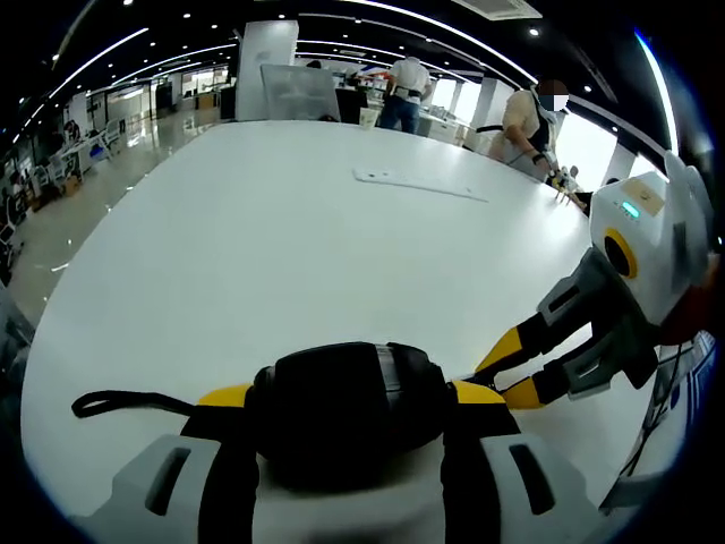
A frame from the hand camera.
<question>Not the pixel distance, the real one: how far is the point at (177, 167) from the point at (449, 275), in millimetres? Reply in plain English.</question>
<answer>Approximately 561 mm.</answer>
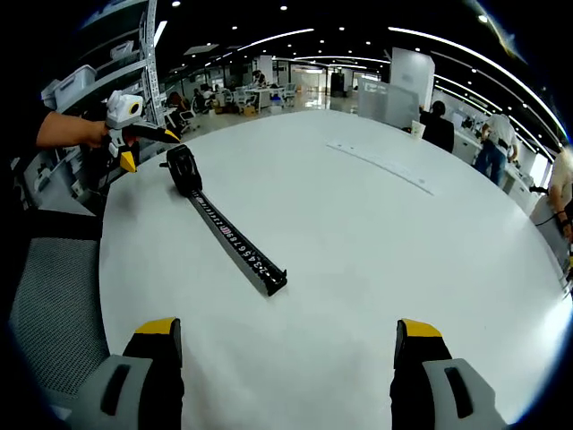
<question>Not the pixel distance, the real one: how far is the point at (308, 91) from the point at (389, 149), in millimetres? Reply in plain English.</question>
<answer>Approximately 5341 mm.</answer>
